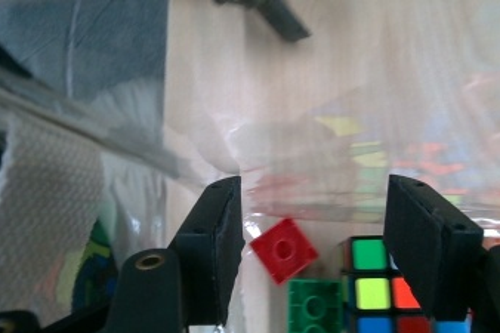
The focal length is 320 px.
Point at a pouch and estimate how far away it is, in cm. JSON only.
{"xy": [456, 111], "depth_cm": 23.4}
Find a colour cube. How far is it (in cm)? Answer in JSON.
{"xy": [377, 304], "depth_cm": 15.5}
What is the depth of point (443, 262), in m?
0.074
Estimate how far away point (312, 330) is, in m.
0.186
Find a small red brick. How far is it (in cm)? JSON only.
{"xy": [284, 250], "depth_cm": 20.0}
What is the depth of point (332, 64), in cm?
25.0
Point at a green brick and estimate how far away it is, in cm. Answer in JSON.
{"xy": [314, 314], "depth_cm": 18.8}
